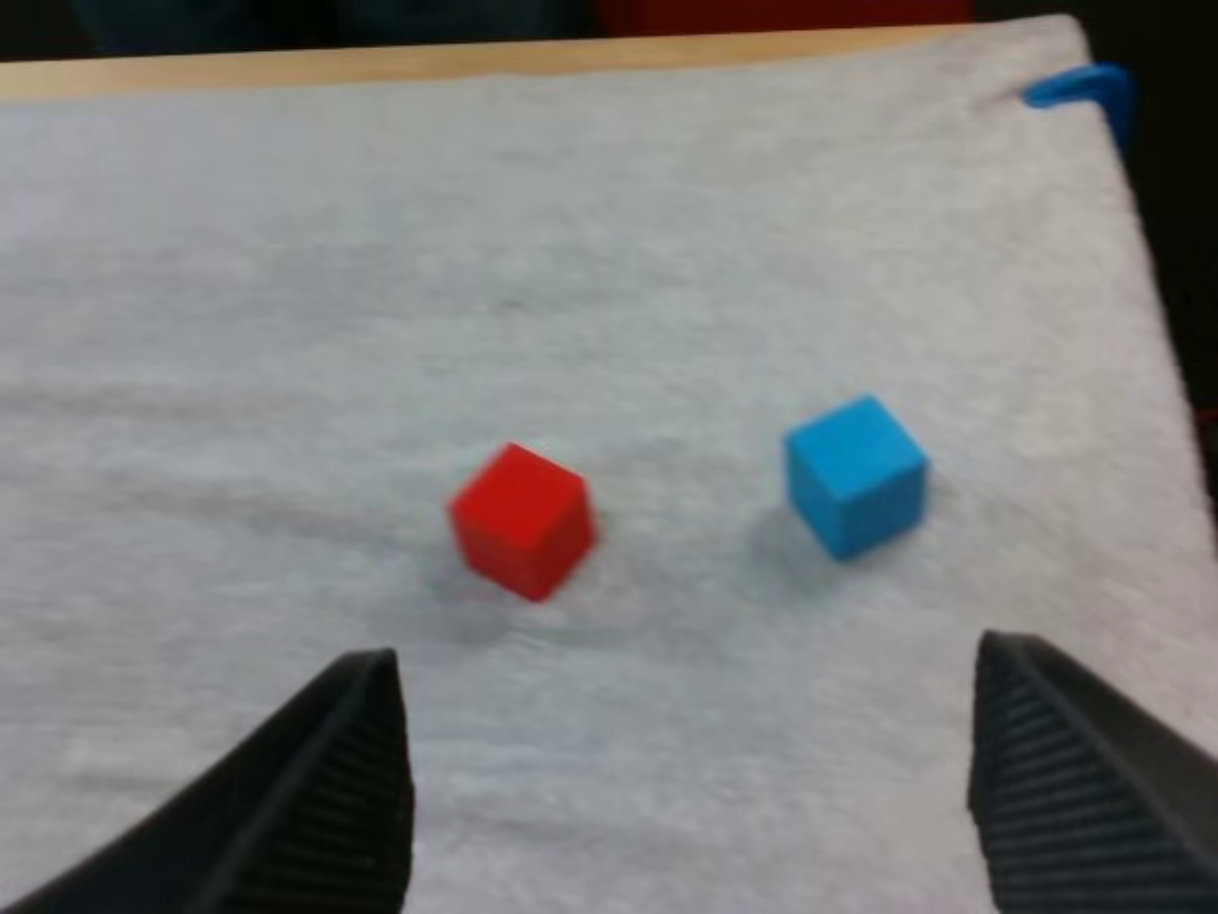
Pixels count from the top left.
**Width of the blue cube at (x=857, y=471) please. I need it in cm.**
Approximately 5.3 cm.

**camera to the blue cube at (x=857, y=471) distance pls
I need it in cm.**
Approximately 42.3 cm.

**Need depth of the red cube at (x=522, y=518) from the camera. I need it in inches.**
Approximately 16.8 in.

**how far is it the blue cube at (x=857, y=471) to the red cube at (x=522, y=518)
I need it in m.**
Approximately 0.124 m.

